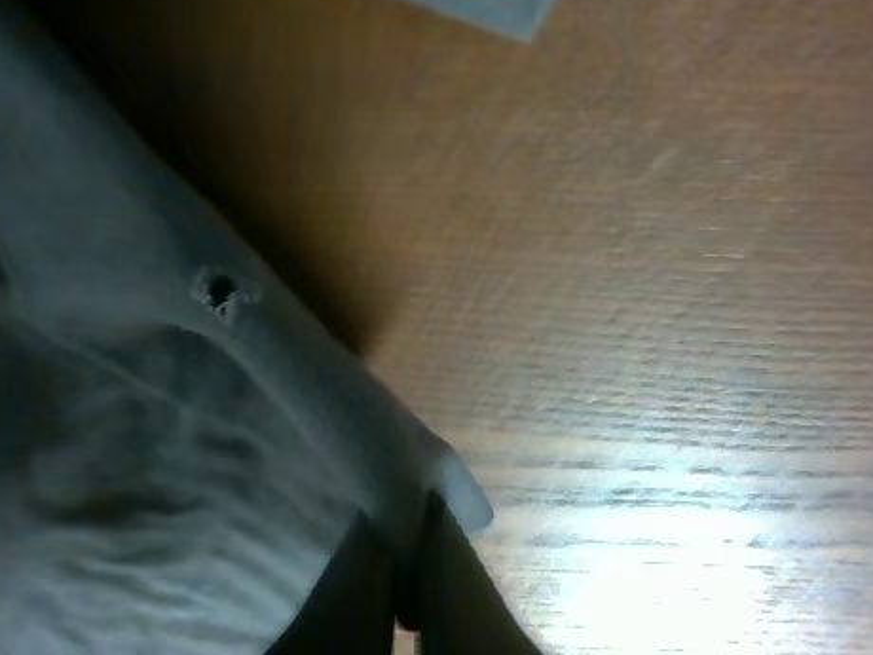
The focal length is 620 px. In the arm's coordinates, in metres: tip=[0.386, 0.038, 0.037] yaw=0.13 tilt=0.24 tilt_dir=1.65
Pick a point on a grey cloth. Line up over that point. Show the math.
Grey cloth: pixel (500, 0)
Where the gripper would land: (402, 431)
Gap right in the picture: about 0.018 m
Gap up in the picture: about 0.088 m
Picture right, in the arm's axes = (cos(yaw), sin(yaw)) = (cos(0.13), sin(0.13)) = (0.992, 0.130)
Picture up, in the arm's axes = (-sin(yaw), cos(yaw)) = (-0.130, 0.992)
Move = gap right * picture right + gap up * picture up = 0.018 * (0.992, 0.130) + 0.088 * (-0.130, 0.992) = (0.006, 0.090) m
New position = tip + move = (0.386, 0.038) + (0.006, 0.090) = (0.392, 0.128) m
Distance to move = sqrt(0.006^2 + 0.090^2) = 0.090 m
Already lined up (within 0.02 m)? 0.090 >= 0.02, so no
